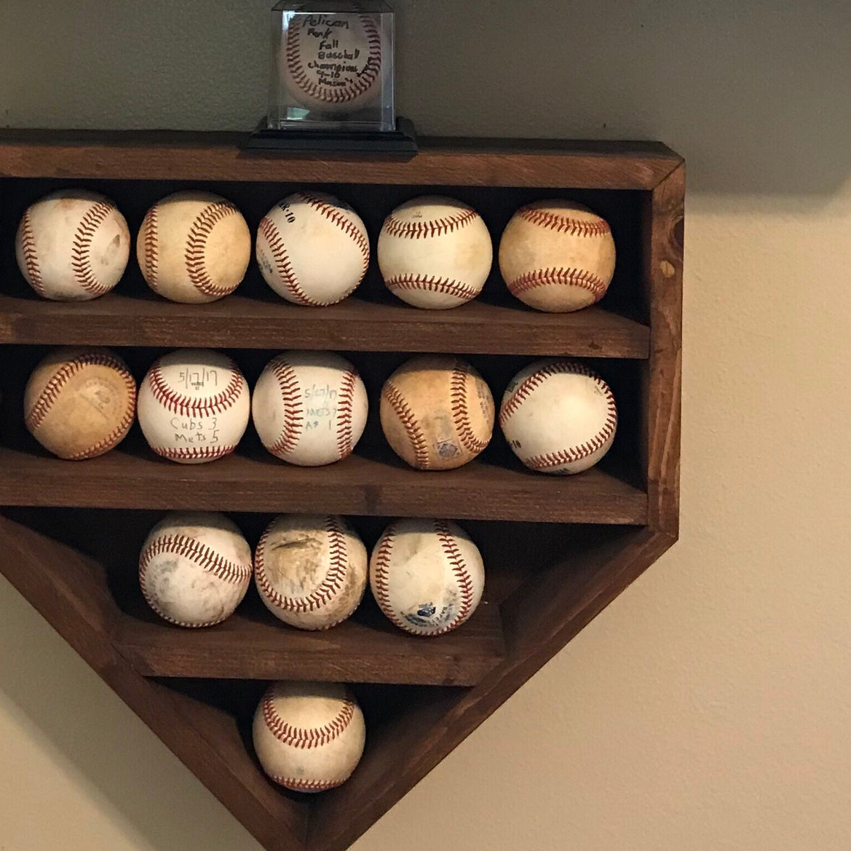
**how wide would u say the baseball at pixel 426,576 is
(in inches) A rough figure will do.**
3 inches

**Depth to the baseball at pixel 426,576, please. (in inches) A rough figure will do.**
48 inches

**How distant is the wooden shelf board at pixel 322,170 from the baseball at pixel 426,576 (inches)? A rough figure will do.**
10 inches

